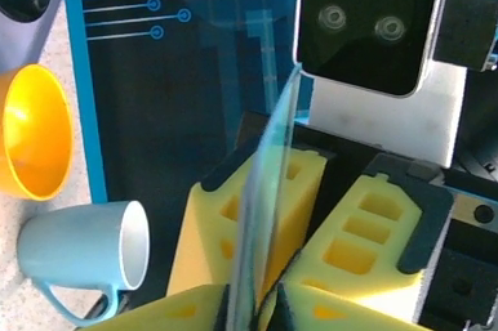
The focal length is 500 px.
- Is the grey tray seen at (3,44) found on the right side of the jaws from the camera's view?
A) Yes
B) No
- B
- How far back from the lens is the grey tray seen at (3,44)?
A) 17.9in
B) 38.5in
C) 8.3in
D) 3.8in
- A
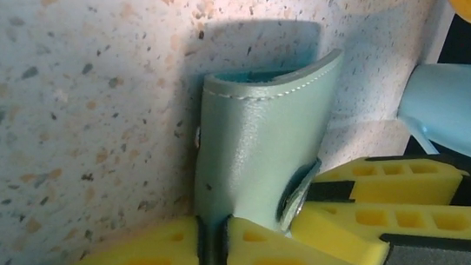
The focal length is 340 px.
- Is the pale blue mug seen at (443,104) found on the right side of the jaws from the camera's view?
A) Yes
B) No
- A
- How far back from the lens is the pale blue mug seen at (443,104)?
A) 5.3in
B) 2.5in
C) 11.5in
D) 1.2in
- C
